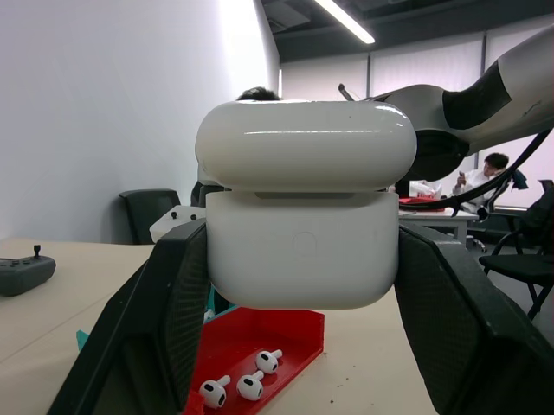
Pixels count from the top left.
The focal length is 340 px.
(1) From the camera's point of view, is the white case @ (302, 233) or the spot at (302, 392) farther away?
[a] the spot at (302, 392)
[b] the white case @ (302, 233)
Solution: [a] the spot at (302, 392)
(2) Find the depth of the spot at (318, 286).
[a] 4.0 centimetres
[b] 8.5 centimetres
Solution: [b] 8.5 centimetres
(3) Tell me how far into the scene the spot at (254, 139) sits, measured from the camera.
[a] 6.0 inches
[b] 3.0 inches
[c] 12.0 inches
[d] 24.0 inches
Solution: [b] 3.0 inches
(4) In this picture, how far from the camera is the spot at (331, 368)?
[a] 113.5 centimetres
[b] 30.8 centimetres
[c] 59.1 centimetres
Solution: [b] 30.8 centimetres
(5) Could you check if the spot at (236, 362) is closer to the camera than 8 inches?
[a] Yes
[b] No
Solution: [b] No
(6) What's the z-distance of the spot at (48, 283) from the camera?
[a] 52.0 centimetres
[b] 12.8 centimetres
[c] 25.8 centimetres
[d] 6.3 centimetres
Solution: [a] 52.0 centimetres
